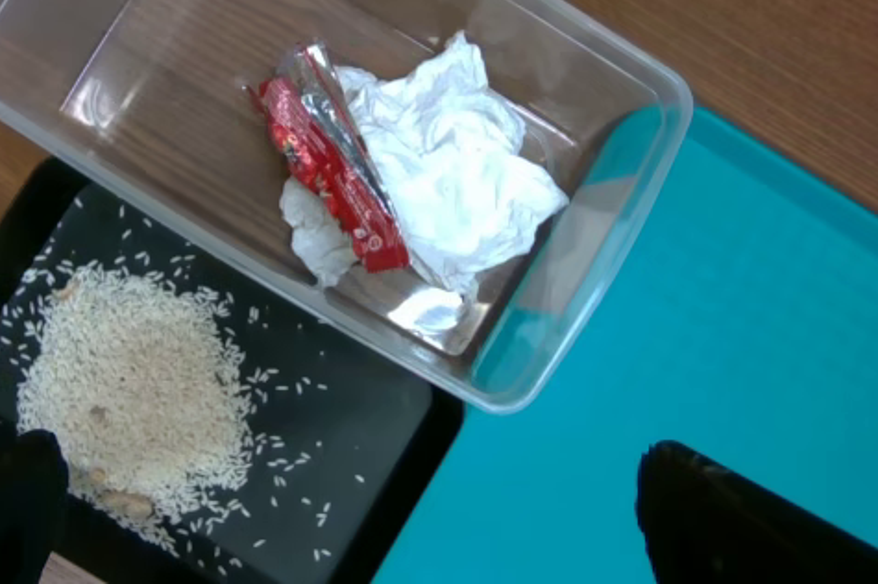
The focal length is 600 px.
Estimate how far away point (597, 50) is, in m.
0.29
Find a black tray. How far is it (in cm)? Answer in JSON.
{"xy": [376, 401], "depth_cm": 36.3}
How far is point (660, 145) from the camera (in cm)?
28.8
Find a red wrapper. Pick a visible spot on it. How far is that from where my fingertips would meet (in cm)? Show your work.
Where the fingertips would meet: at (350, 465), depth: about 9.5 cm
Red wrapper: at (298, 97), depth: about 32.2 cm
Forward = object depth - fingertip depth = 32.2 - 9.5 = 22.7 cm
Right of the fingertips: about -3.0 cm
Down from the fingertips: about -11.8 cm
Total distance = sqrt(forward^2 + right^2 + down^2) = sqrt(22.7^2 + (-3.0)^2 + (-11.8)^2) = 25.8 cm
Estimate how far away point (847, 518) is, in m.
0.38
